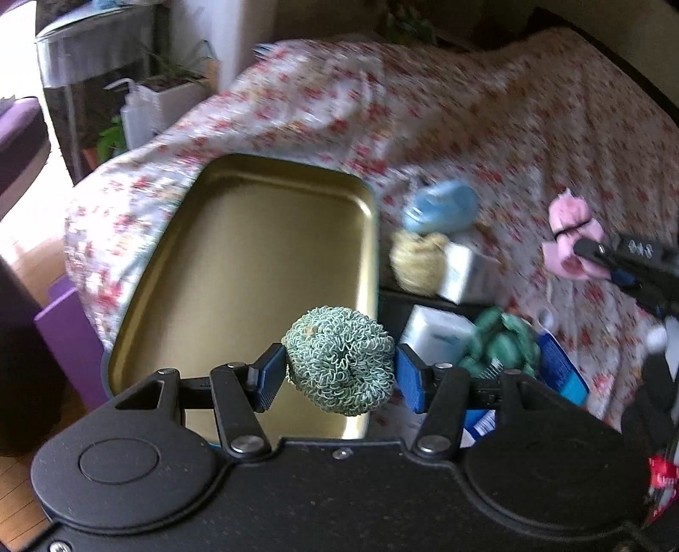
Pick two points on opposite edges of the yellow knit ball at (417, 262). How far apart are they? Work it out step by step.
Actual size ~ 5.2 cm
Opposite edges: (390, 260), (446, 266)
Size in the image = sqrt((446 - 390)**2 + (266 - 260)**2) = 56 px
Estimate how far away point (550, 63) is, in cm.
58.9
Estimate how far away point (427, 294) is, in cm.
27.9
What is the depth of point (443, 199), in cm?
27.7
